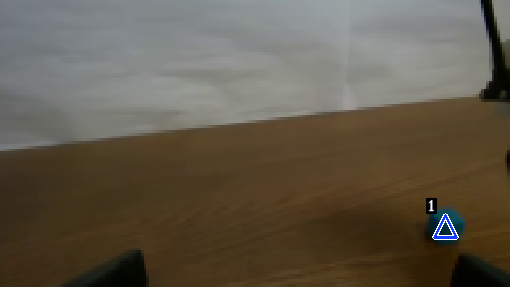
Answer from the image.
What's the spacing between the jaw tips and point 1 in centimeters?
28.3 centimetres
